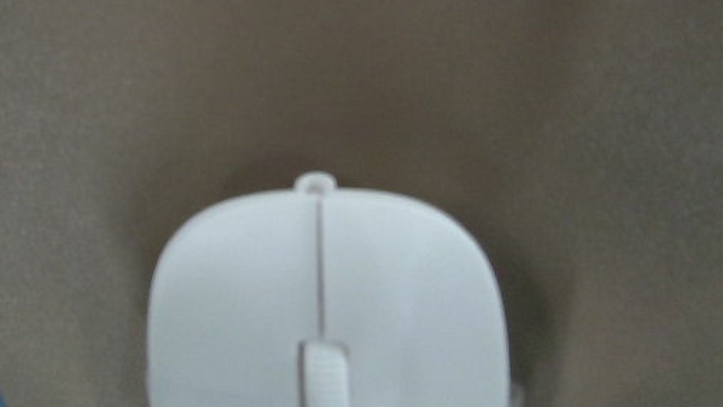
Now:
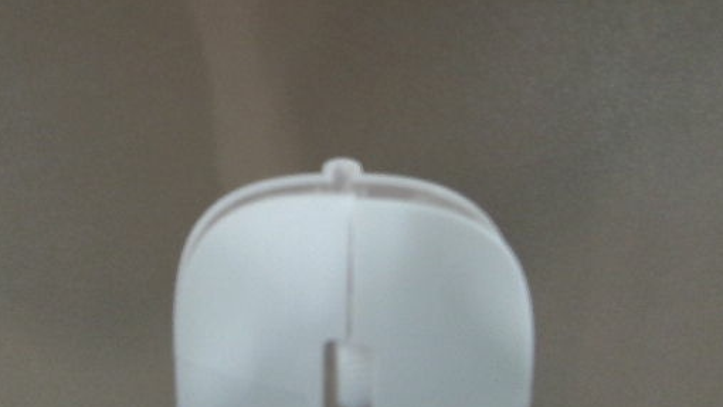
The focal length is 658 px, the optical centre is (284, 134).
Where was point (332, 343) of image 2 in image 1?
moved
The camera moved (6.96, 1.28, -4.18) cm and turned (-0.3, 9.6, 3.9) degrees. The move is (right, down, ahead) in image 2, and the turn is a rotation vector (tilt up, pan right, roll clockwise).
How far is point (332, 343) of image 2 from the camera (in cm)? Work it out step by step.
Same point in image 1: it moved, so can't triangulate
Depth by eye ≈ 11.1 cm
